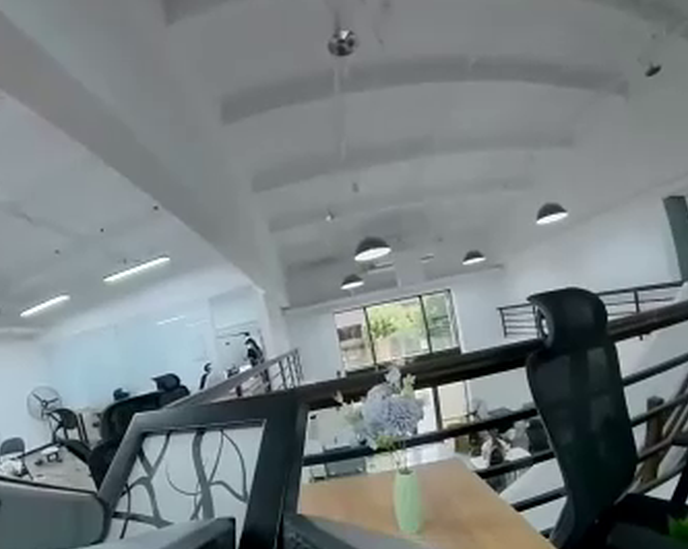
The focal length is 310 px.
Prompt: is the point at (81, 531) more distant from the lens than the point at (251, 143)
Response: No

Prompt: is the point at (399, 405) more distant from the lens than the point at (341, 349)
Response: No

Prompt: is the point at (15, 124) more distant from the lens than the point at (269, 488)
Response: Yes

